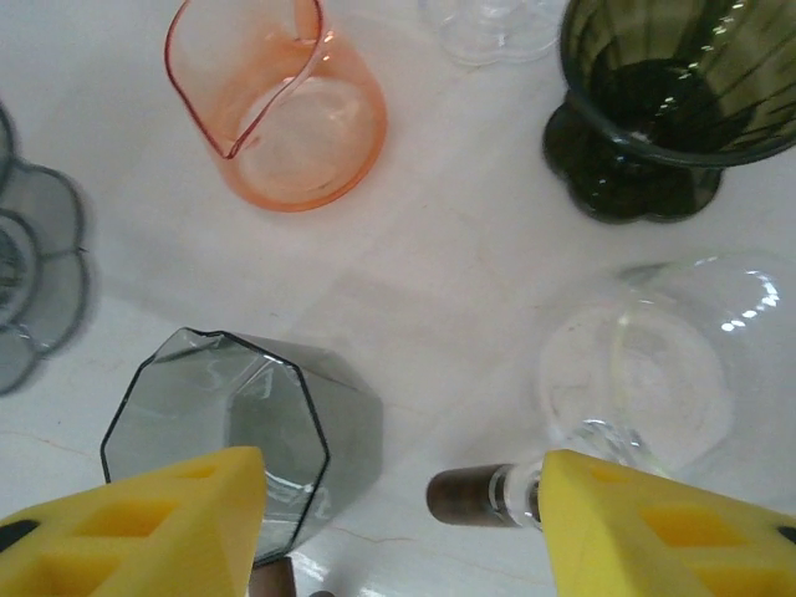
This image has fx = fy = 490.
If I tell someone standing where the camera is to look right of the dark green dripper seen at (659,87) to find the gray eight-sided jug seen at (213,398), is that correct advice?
no

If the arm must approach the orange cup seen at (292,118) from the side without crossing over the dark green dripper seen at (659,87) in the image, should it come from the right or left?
left

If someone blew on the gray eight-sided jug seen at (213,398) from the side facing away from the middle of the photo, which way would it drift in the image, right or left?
right

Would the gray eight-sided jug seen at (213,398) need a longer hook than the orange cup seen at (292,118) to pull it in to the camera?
no

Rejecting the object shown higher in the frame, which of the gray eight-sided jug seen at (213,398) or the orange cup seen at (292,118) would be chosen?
the gray eight-sided jug

